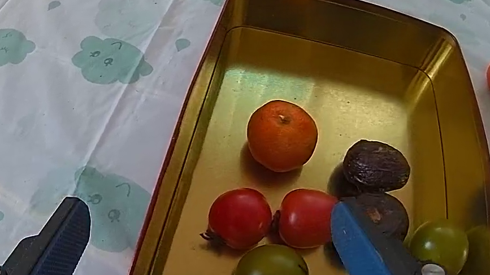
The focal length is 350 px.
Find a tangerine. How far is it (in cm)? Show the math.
Location: (280, 127)
Opposite edges: (249, 120), (313, 152)
Size in pixels = √((313 − 249)² + (152 − 120)²) = 72 px
Physical size ≈ 4.0 cm
Depth = focal length × physical size / size in pixels = 350 × 4.0 / 72 = 19.4 cm
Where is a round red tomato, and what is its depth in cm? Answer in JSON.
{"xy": [239, 218], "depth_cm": 16.1}
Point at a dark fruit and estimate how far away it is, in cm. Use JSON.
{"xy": [374, 165], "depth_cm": 17.7}
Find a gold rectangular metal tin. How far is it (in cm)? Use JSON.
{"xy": [371, 71], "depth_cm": 25.2}
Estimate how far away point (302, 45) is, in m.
0.26
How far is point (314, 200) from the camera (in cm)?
16.5
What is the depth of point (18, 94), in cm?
23.3
